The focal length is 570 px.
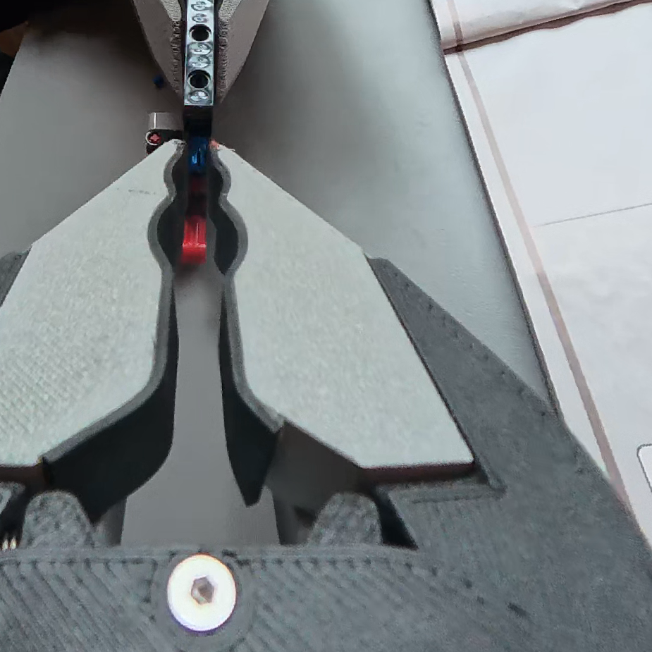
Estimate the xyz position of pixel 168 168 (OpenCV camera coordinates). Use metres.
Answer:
(-0.034, -0.034, 0.112)

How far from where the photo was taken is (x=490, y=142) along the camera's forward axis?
20.1 cm

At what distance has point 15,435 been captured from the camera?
0.065 meters

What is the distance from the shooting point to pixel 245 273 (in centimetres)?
9.3

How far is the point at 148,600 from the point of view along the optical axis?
0.053m

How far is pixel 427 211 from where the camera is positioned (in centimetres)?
20.0

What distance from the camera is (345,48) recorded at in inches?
9.38

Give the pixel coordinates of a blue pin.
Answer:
(197, 160)

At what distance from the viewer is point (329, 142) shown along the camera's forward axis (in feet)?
0.725

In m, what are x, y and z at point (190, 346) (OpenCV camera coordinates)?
(-0.049, 0.005, 0.199)

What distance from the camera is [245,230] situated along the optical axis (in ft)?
0.327
